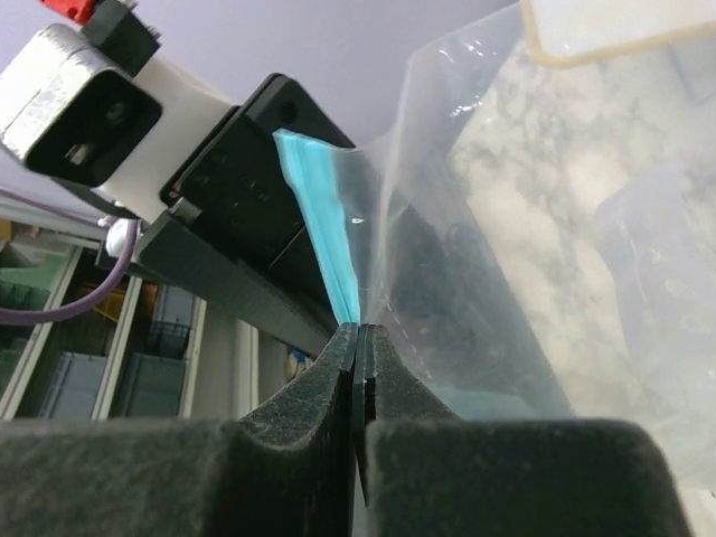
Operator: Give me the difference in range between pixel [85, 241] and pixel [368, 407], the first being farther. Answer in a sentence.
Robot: The difference in camera distance, pixel [85, 241] minus pixel [368, 407], is 2.38 m.
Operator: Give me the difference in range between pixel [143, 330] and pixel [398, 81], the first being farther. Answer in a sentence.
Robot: The difference in camera distance, pixel [143, 330] minus pixel [398, 81], is 1.67 m.
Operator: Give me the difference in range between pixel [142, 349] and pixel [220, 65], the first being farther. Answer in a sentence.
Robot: The difference in camera distance, pixel [142, 349] minus pixel [220, 65], is 1.64 m.
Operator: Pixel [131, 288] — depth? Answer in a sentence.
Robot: Measured from the camera, pixel [131, 288] is 2.50 m away.
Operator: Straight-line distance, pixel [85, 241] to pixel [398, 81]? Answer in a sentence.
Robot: The distance from pixel [85, 241] to pixel [398, 81] is 2.28 m.
